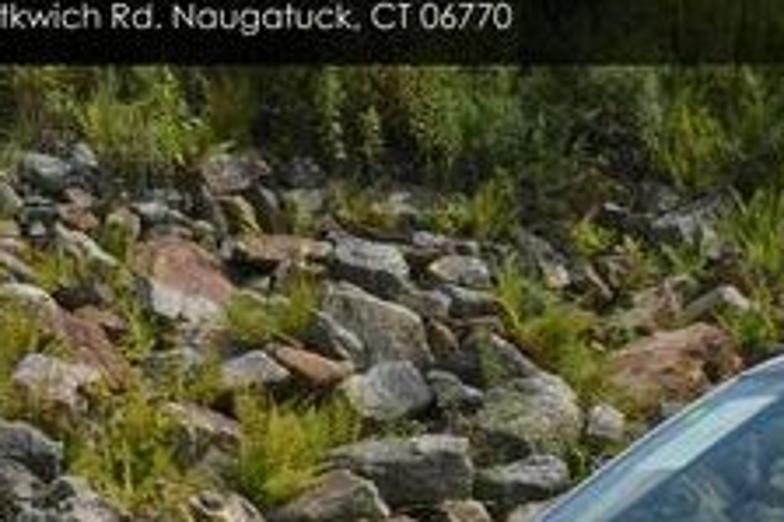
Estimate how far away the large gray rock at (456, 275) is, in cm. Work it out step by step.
Edge pixels: (426, 271), (493, 277)
Actual span ≈ 37.0 cm
Apparent span = √((493 − 426)² + (277 − 271)²) = 67 px
Focal length ≈ 4020 px
Depth = focal length × actual span / apparent span = 4020 × 37.0 / 67 = 2220.0 cm
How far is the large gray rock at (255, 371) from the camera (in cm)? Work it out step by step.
Edge pixels: (219, 375), (290, 373)
Actual span ≈ 36.4 cm
Apparent span = √((290 − 219)² + (375 − 373)²) = 71 px
Depth = focal length × actual span / apparent span = 4020 × 36.4 / 71 = 2061.0 cm
